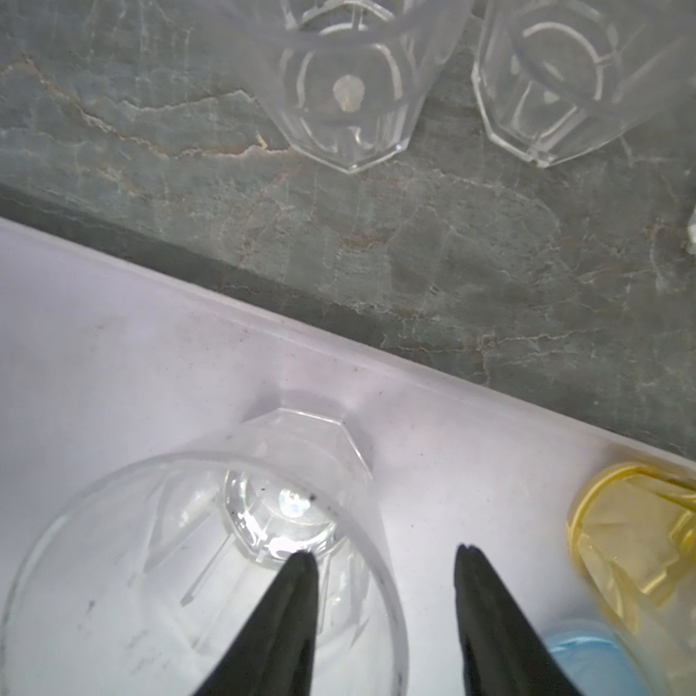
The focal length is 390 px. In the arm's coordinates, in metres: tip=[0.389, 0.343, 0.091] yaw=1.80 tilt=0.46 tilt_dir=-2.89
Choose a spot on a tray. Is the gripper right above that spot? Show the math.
Tray: at (35, 363)
Spot straight below the gripper: (381, 467)
Error right in the picture ≈ -0.146 m
Error up in the picture ≈ 0.043 m
Picture right, in the arm's axes = (cos(yaw), sin(yaw)) = (cos(1.80), sin(1.80)) = (-0.227, 0.974)
Picture up, in the arm's axes = (-sin(yaw), cos(yaw)) = (-0.974, -0.227)
Move = error right × picture right + error up × picture up = -0.146 × (-0.227, 0.974) + 0.043 × (-0.974, -0.227) = (-0.009, -0.152) m
New position = tip + move = (0.389, 0.343) + (-0.009, -0.152) = (0.380, 0.191) m
Distance to move = √((-0.009)² + (-0.152)²) = 0.152 m
Lined up (within 0.02 m)? 0.152 ≥ 0.02, so no
